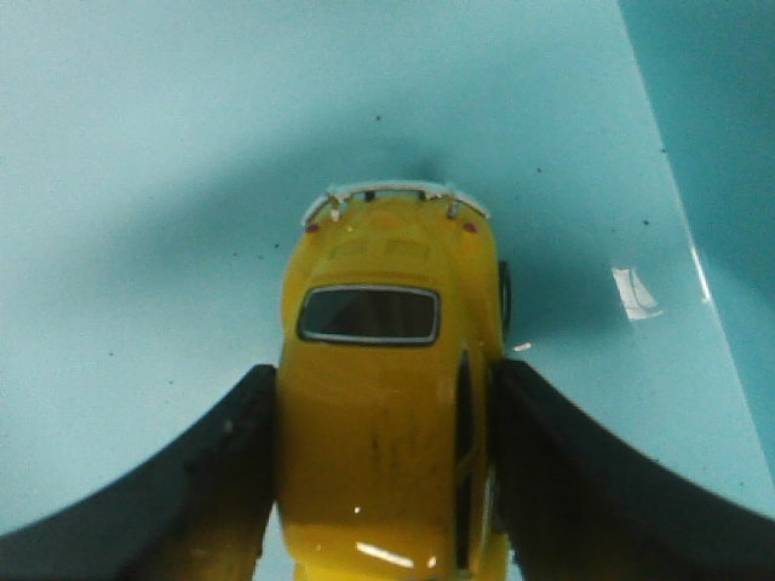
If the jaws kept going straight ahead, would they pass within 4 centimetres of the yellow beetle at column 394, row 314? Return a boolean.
true
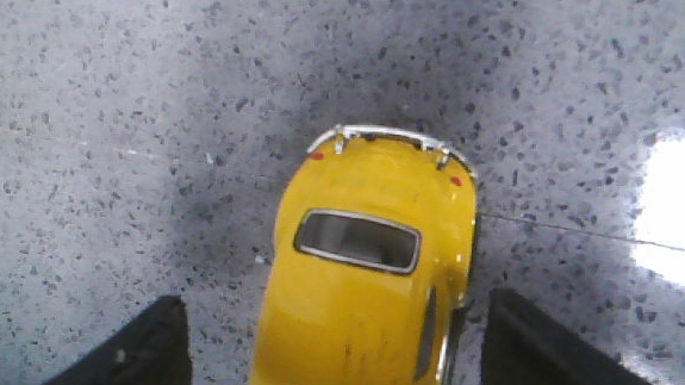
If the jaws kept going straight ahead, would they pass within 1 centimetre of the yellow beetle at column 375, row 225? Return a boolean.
false
